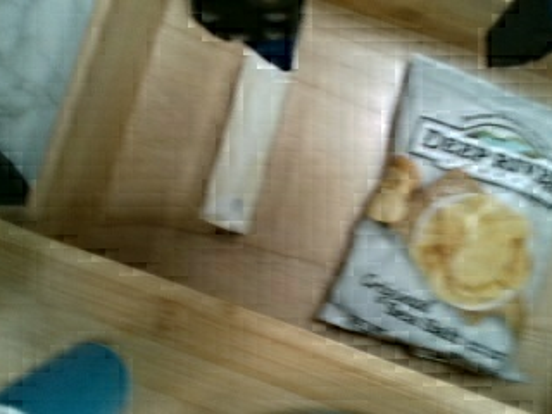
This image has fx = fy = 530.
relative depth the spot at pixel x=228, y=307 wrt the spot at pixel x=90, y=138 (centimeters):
-5.5
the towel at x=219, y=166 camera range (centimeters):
can't see any towel
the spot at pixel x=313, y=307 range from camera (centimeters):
36.4
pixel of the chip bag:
x=464, y=225
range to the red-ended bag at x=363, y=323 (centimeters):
no red-ended bag in view
